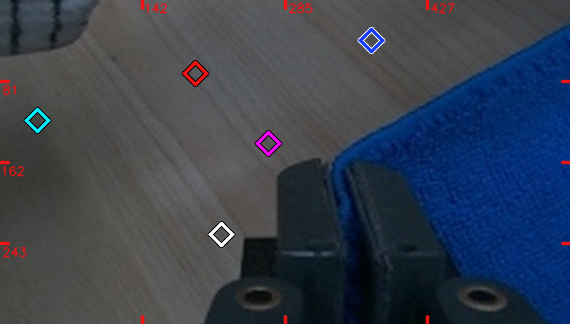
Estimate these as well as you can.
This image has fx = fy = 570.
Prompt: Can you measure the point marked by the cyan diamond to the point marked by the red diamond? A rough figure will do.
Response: 54 millimeters

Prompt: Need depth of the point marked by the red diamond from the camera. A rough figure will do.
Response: 194 millimeters

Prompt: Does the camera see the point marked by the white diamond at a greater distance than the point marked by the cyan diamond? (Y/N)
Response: N

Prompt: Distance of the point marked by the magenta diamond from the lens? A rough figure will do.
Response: 177 millimeters

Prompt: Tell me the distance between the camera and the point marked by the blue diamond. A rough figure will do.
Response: 202 millimeters

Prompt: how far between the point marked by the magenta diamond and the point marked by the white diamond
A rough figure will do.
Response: 34 millimeters

